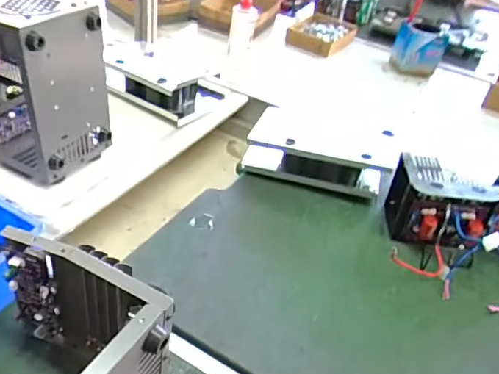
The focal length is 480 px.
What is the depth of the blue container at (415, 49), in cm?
117.5
